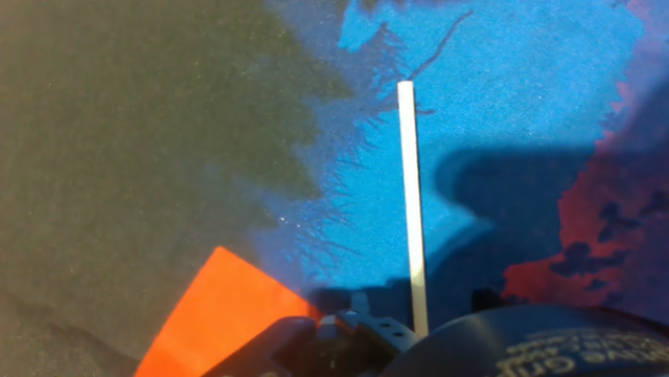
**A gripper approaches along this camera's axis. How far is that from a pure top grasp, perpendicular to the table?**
3 degrees.

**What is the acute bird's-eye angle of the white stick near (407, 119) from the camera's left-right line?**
86 degrees.

